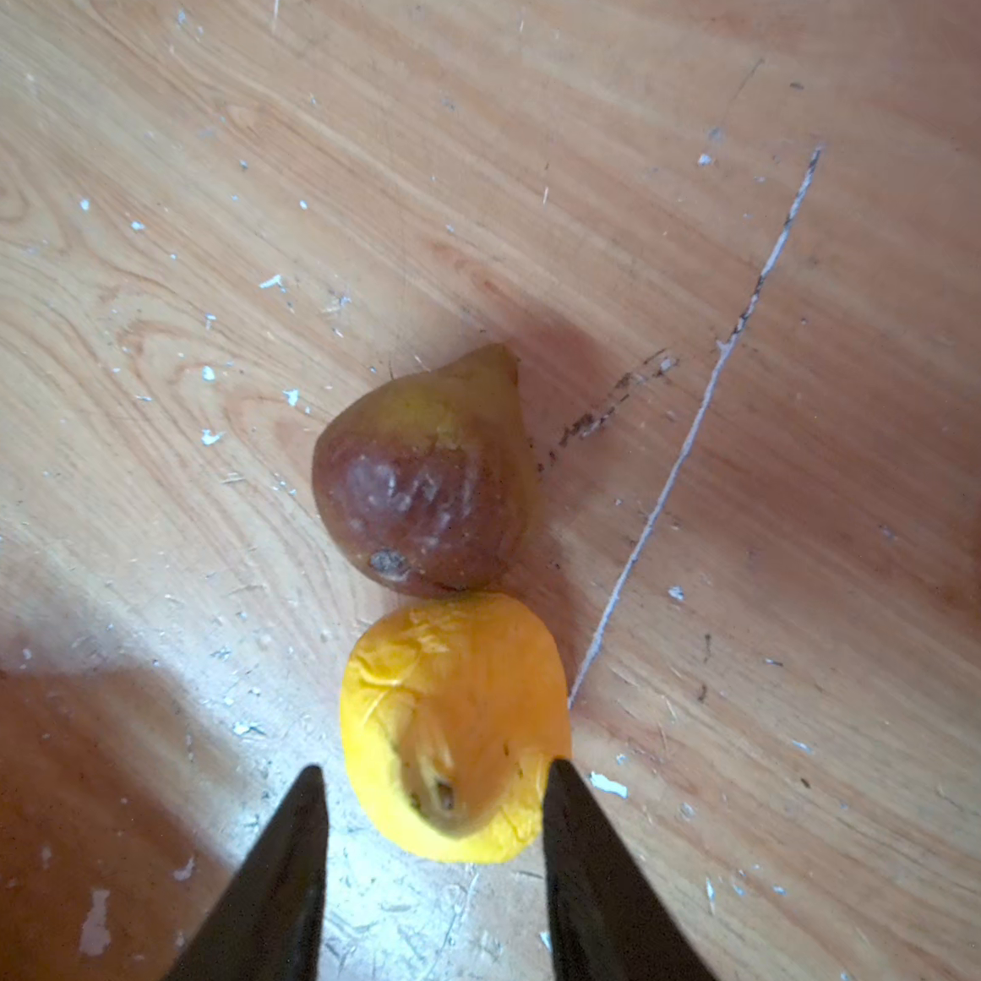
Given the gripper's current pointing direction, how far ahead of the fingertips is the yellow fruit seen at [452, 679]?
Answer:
Still 2.7 cm.
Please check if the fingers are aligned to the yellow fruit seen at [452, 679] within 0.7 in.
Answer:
yep
